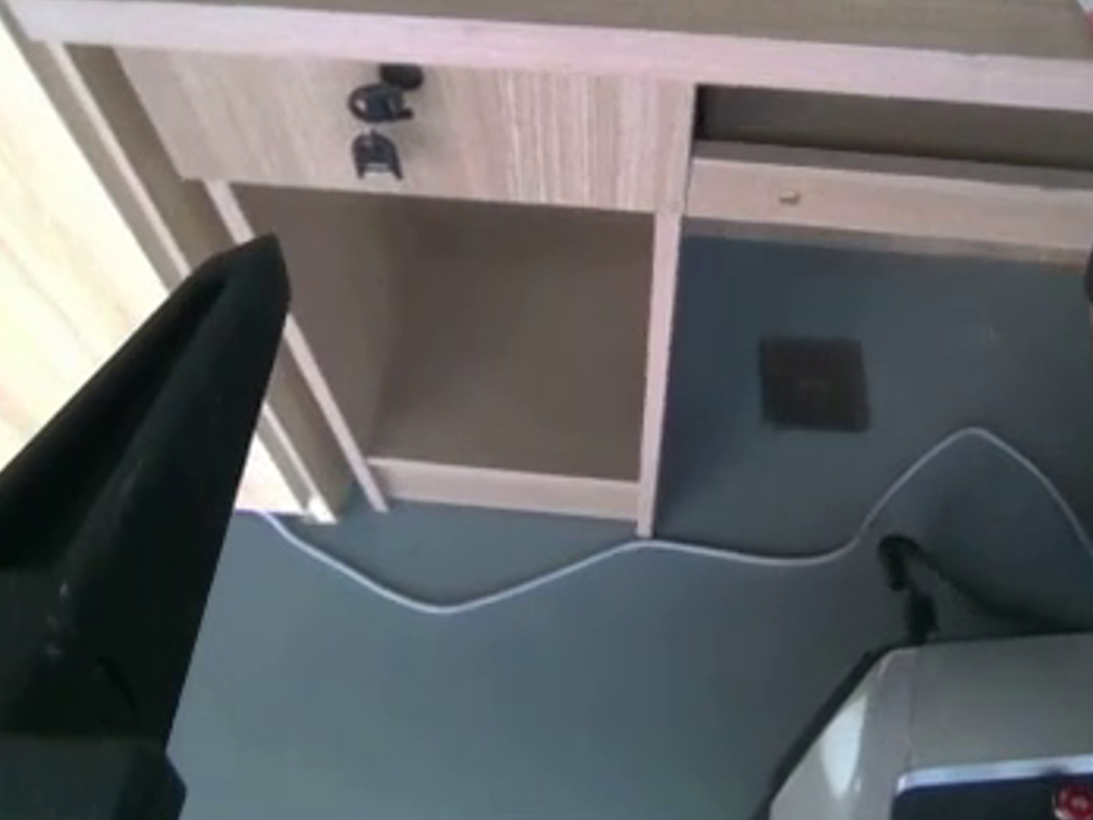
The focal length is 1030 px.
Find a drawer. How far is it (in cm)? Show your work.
Position in the image: (513, 136)
Opposite edges: (151, 114), (690, 148)
Apparent size = √((690 − 151)² + (148 − 114)²) = 540 px
Real size ≈ 27.3 cm
Depth = focal length × real size ÷ apparent size = 1030 × 27.3 ÷ 540 = 52.1 cm
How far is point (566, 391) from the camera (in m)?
0.96
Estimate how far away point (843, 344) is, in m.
1.11
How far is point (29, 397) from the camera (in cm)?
77.3
